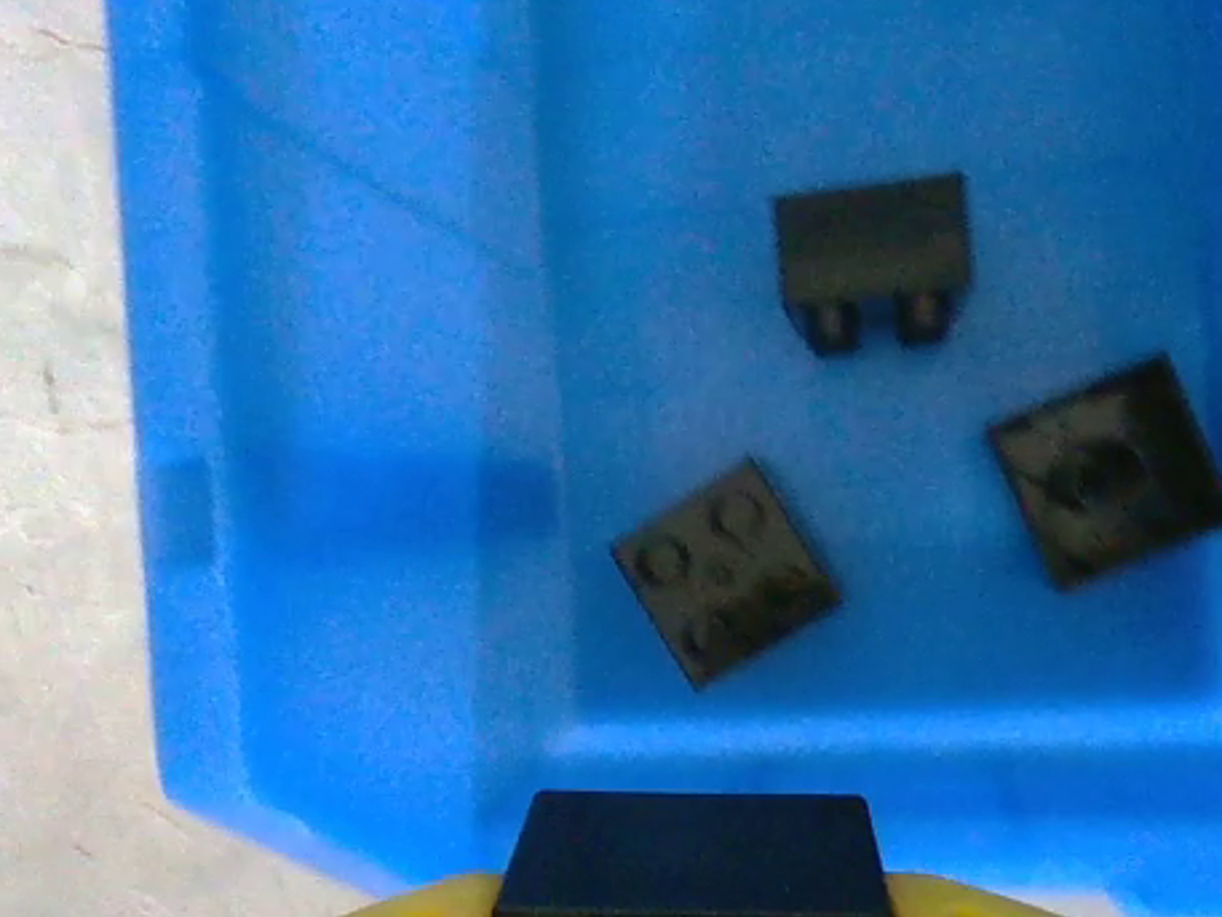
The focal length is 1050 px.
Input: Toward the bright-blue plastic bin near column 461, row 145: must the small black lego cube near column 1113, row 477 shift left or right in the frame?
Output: left
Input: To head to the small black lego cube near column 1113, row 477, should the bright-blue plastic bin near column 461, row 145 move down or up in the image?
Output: down
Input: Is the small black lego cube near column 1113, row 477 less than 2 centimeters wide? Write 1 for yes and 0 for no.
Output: 0
